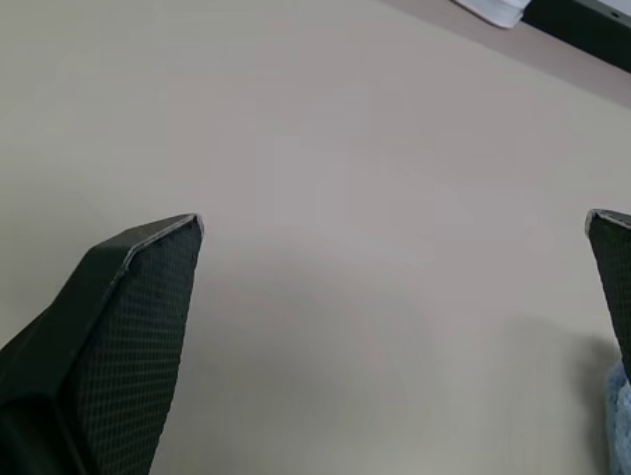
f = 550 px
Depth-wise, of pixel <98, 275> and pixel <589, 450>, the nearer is pixel <98, 275>.
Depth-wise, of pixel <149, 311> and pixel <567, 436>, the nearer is pixel <149, 311>.
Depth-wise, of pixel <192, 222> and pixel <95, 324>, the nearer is pixel <95, 324>.
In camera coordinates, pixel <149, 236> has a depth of 0.08 meters.
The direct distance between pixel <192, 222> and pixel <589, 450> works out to 0.18 meters.
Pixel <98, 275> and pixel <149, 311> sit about 0.01 meters from each other.
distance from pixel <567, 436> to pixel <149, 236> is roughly 0.18 meters
